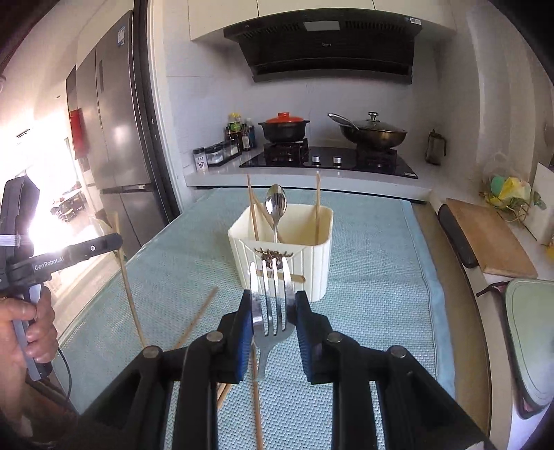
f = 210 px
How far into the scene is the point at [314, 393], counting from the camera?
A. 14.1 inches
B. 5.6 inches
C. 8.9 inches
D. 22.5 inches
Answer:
C
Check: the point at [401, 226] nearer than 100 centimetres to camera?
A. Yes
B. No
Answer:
A
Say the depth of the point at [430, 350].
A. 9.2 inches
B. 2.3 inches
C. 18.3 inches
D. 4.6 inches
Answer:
A
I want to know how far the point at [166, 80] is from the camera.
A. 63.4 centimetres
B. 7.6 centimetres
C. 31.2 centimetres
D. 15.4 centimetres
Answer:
A
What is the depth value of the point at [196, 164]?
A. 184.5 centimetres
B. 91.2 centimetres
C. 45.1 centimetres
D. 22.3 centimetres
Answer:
B
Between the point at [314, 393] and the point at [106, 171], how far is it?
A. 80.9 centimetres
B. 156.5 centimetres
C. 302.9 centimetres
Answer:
B
